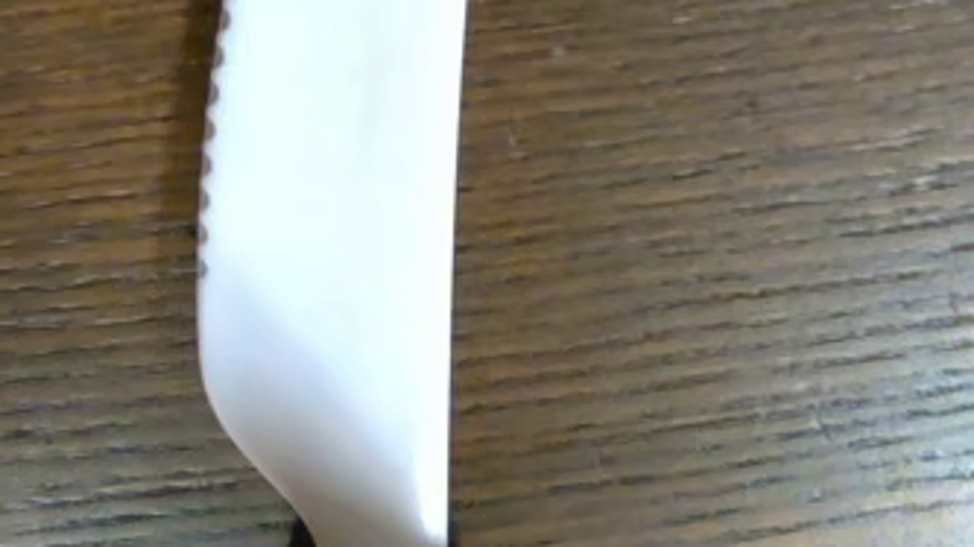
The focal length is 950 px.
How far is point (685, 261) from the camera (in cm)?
8.9
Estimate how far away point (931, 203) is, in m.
0.088
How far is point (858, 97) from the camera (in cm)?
8.5
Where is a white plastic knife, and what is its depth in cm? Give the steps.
Position in the image: (329, 141)
Edges: (203, 265), (449, 276)
Size in the image = √((449 - 203)² + (276 - 265)²) = 246 px
True size ≈ 2.2 cm
Depth = focal length · true size / size in the image = 950 · 2.2 / 246 = 8.5 cm
